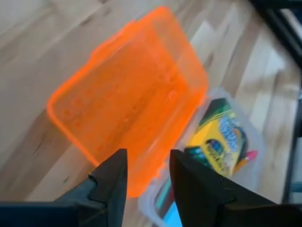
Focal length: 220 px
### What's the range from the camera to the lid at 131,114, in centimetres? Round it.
The lid at 131,114 sits about 27 centimetres away.

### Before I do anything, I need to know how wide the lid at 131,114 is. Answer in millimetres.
It measures about 160 millimetres.

